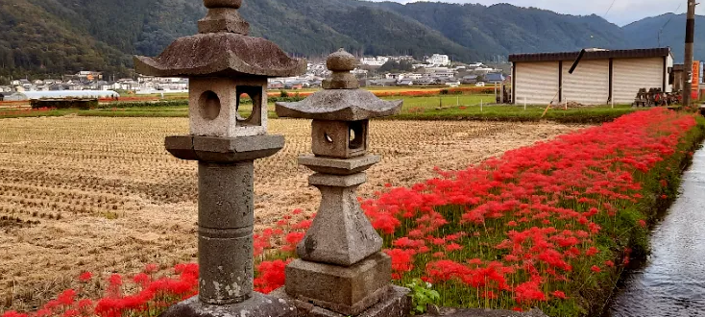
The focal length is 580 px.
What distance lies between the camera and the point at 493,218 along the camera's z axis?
29.7 ft

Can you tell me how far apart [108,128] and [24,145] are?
28.1ft

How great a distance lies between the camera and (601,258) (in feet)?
24.5

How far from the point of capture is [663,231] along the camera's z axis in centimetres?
1055

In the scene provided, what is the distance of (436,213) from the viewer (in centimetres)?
887

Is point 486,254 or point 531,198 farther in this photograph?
point 531,198

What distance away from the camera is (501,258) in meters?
7.32

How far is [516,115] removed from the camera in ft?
104

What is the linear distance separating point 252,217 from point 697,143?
21864 millimetres

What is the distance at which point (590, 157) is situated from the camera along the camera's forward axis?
1287 centimetres

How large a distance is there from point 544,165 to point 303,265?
326 inches

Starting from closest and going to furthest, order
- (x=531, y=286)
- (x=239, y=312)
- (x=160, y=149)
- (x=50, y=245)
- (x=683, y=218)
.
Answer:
1. (x=239, y=312)
2. (x=531, y=286)
3. (x=50, y=245)
4. (x=683, y=218)
5. (x=160, y=149)

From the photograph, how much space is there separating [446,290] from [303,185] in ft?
27.8

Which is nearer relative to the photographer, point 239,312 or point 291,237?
point 239,312

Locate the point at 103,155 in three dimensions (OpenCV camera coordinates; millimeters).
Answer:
(-8884, -122, 20670)

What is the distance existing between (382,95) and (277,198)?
51.0 meters

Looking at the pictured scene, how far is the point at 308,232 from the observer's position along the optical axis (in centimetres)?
538

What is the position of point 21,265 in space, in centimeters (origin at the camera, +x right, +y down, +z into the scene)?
(-459, 149, 809)

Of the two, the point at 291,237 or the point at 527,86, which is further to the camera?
the point at 527,86

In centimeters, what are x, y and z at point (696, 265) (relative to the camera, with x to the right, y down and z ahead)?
(513, 159, 859)

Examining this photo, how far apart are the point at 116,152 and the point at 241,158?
19.3 m

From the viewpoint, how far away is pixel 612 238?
8461 millimetres

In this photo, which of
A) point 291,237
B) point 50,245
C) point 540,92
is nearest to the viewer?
point 291,237
